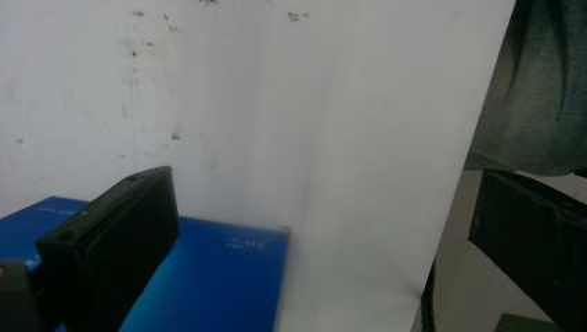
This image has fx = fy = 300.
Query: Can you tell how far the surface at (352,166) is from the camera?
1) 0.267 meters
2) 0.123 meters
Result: 1)
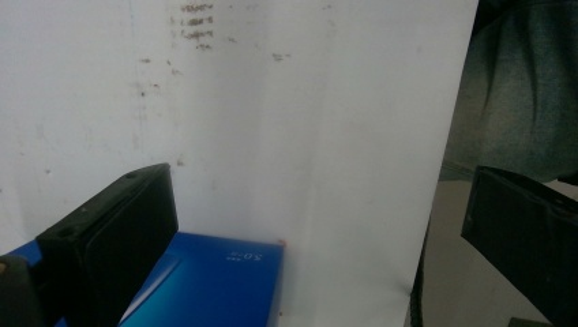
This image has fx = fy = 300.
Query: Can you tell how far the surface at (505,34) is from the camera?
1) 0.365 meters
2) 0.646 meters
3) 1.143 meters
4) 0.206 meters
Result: 1)
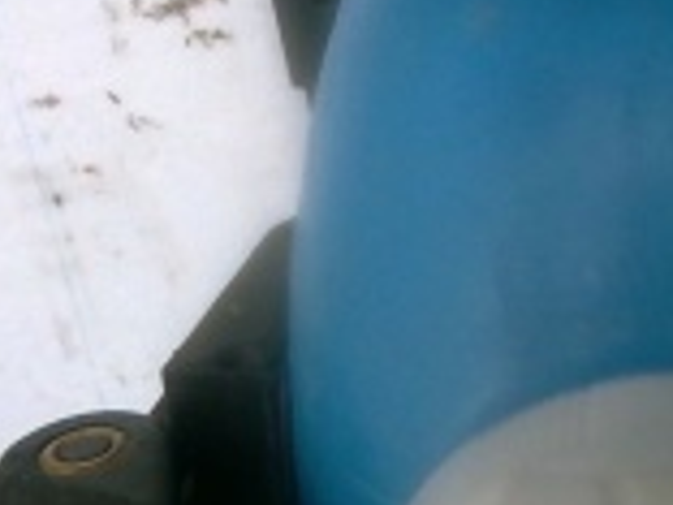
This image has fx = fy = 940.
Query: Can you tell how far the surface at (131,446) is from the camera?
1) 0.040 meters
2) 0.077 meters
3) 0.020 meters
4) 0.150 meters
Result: 2)
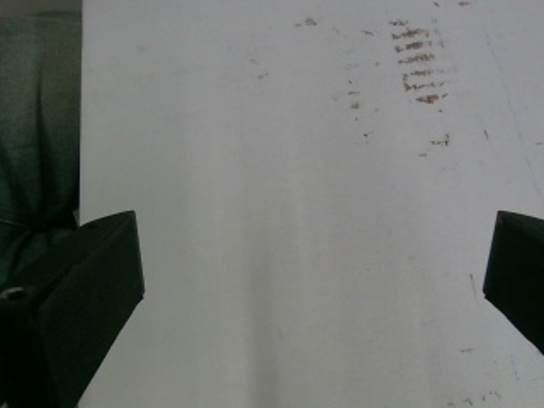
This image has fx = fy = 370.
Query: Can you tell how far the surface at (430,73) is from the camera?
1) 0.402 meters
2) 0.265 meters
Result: 2)
